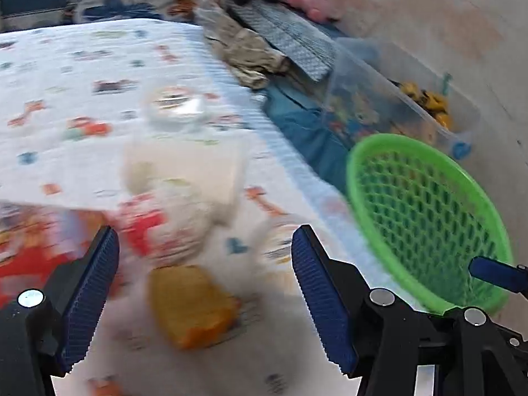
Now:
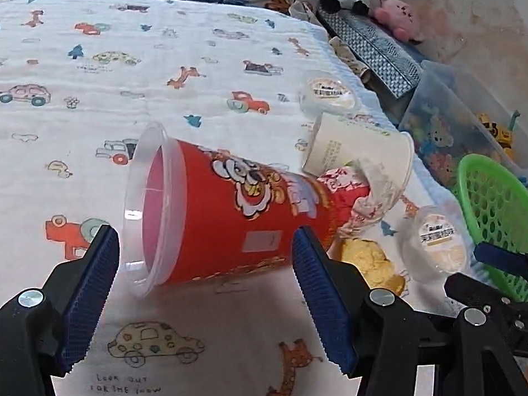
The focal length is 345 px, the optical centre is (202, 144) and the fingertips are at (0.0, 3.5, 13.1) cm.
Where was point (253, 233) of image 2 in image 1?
[5, 279]
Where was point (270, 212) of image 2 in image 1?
[20, 258]
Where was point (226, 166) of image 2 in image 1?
out of view
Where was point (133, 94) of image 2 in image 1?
out of view
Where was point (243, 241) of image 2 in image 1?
out of view
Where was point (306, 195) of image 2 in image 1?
[71, 234]
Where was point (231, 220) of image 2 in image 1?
out of view
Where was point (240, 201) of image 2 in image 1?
out of view
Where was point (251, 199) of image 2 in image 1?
out of view
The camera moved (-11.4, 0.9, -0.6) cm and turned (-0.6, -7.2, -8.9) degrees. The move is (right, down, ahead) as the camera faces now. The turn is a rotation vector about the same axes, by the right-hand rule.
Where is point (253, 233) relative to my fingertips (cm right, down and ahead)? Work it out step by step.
Same point in image 1: (5, 279)
Lens distortion: too large to triangulate
Depth by eye ≈ 16.1 cm
Right of the camera ≈ 2.5 cm
Down from the camera ≈ 4.3 cm
Offset = (right, down, depth) - fingertips = (2.5, 4.3, 16.1) - (0.0, 3.5, 13.1) = (2.5, 0.8, 3.0) cm
If I closed now, would that point be between the fingertips? no
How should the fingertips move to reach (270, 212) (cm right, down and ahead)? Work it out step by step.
Same point in image 1: (20, 258)
Lens distortion: too large to triangulate
Depth by eye ≈ 16.7 cm
Right of the camera ≈ 3.4 cm
Down from the camera ≈ 3.4 cm
Offset = (right, down, depth) - fingertips = (3.4, 3.4, 16.7) - (0.0, 3.5, 13.1) = (3.4, -0.1, 3.6) cm
If I closed now, would that point be between the fingertips? no
